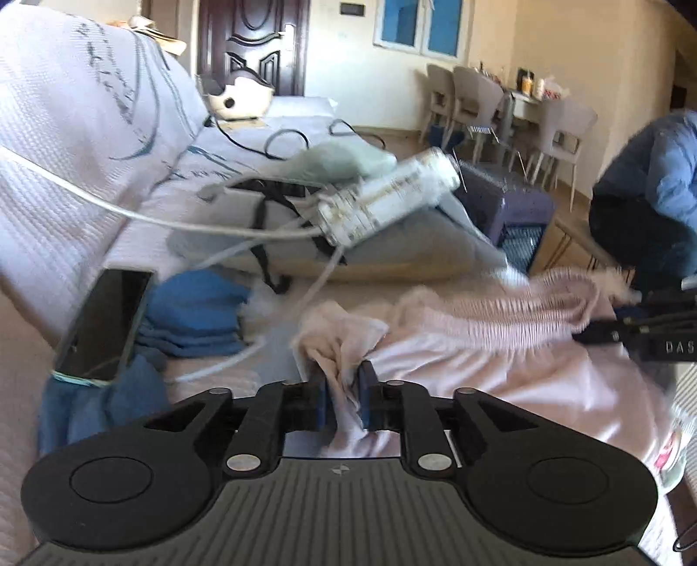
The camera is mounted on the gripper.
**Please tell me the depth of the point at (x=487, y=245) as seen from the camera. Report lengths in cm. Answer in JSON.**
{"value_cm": 38.7}

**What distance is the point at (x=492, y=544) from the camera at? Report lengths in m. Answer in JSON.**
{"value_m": 0.036}

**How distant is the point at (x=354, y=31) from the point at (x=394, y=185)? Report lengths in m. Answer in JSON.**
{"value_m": 3.069}

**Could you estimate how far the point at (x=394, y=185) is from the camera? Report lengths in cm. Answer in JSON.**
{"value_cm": 33.9}

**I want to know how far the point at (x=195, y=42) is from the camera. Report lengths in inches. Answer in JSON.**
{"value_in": 82.2}

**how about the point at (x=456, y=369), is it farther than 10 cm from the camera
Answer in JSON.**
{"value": true}

